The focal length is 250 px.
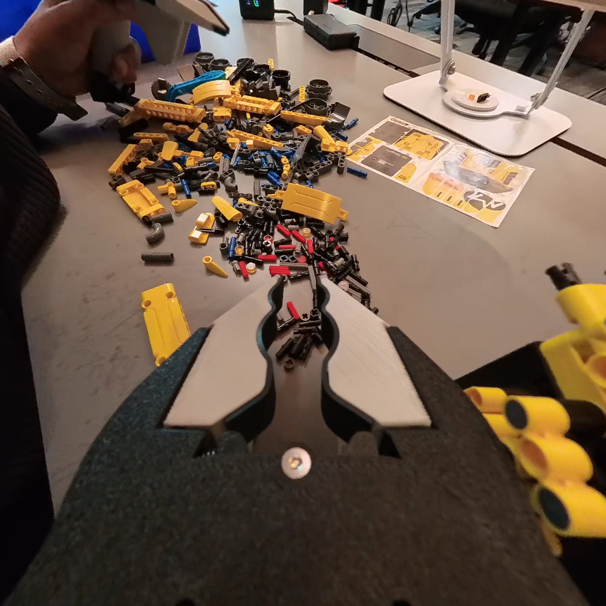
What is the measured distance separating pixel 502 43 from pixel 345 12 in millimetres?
1457

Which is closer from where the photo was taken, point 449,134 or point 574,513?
point 574,513

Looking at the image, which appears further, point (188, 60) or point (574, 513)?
point (188, 60)

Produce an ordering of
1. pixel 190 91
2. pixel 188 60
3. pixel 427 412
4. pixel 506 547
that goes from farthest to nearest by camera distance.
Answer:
pixel 188 60 → pixel 190 91 → pixel 427 412 → pixel 506 547

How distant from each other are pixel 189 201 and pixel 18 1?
363 millimetres

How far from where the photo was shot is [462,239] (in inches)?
9.29

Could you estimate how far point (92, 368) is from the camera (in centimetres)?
16.7

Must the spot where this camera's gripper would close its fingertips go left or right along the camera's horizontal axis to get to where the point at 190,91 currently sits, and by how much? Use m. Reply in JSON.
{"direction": "left", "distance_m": 0.157}

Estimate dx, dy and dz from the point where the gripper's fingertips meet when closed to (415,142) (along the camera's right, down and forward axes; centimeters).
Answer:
(14.3, -18.9, 16.9)

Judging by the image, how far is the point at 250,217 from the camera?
0.231 metres

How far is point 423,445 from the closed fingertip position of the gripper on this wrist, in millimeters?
108

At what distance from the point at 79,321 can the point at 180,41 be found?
327 millimetres

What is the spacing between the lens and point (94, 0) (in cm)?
23.4

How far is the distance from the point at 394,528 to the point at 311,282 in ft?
0.553

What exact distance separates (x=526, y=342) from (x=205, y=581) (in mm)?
228

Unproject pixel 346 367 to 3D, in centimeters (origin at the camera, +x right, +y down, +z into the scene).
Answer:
(1.4, 2.0, 7.9)

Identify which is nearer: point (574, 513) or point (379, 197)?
point (574, 513)

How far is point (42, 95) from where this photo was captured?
0.271 m

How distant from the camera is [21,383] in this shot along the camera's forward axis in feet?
0.534

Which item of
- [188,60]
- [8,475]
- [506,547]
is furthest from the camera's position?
[188,60]

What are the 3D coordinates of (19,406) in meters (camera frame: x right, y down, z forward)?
(-0.172, 0.063, 0.155)

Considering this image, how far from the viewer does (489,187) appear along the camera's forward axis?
27.6 cm

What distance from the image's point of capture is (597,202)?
26.6cm

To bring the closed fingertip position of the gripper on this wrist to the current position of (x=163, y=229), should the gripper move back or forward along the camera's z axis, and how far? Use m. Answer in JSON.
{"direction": "forward", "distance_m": 0.073}

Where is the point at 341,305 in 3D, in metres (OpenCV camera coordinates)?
(0.017, 0.001, 0.109)

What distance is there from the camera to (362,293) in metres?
0.196

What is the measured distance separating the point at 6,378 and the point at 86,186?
20.2 centimetres
